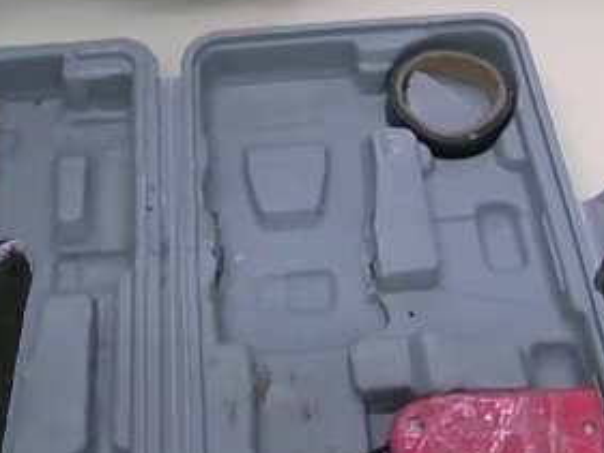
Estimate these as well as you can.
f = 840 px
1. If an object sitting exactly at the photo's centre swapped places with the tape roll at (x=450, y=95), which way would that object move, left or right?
right
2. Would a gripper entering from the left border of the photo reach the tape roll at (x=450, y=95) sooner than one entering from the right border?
no
